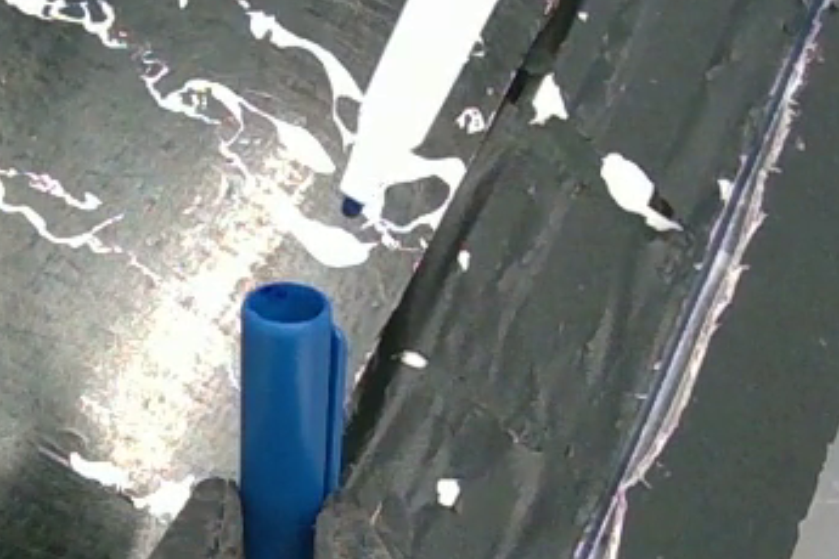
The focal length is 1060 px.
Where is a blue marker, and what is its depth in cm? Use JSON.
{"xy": [295, 346], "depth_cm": 12.4}
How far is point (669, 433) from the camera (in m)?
0.255
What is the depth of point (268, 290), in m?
0.128
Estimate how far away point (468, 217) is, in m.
0.240
